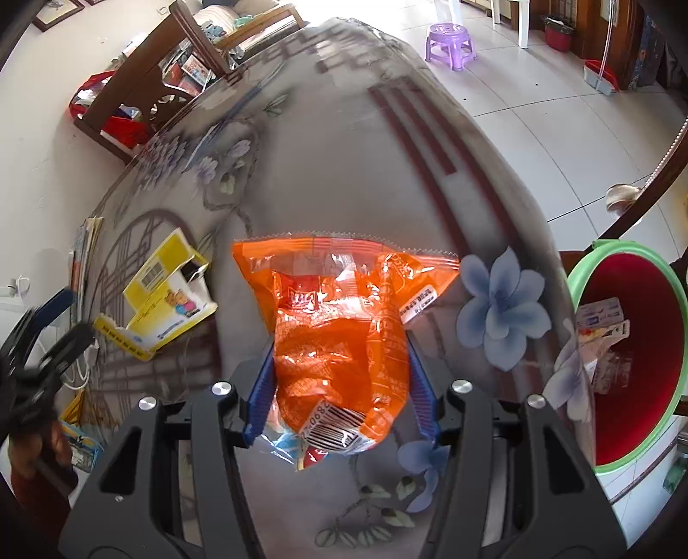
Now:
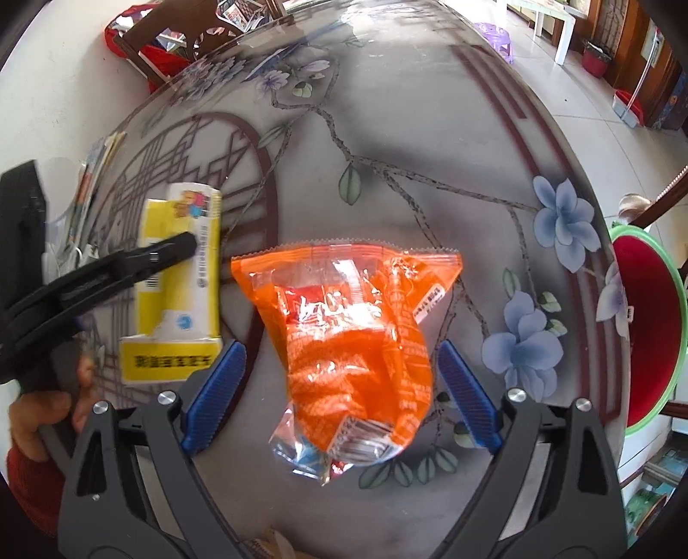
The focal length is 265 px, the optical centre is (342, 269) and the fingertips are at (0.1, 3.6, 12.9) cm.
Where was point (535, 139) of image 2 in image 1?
[467, 201]
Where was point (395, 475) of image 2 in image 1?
[342, 540]
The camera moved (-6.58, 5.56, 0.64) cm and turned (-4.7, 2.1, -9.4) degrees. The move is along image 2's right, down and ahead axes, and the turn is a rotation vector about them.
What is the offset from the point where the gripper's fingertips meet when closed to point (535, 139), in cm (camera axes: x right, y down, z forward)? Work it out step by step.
In image 1: (467, 201)
Lens distortion: too large to triangulate
Depth ≈ 14.0 cm
Right of the camera ≈ 14.5 cm
Down from the camera ≈ -9.7 cm
From the fingertips = (right, down, depth) - fingertips = (14.5, -9.7, 14.0) - (0.1, 3.6, 12.9) = (14.4, -13.3, 1.1) cm
Would closing now pinch that exact spot? no
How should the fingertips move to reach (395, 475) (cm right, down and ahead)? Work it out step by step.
In image 1: (342, 540)
Lens distortion: too large to triangulate
Depth ≈ 11.8 cm
Right of the camera ≈ 3.1 cm
Down from the camera ≈ 12.0 cm
From the fingertips = (right, down, depth) - fingertips = (3.1, 12.0, 11.8) - (0.1, 3.6, 12.9) = (3.0, 8.4, -1.1) cm
Would closing now pinch that exact spot? no
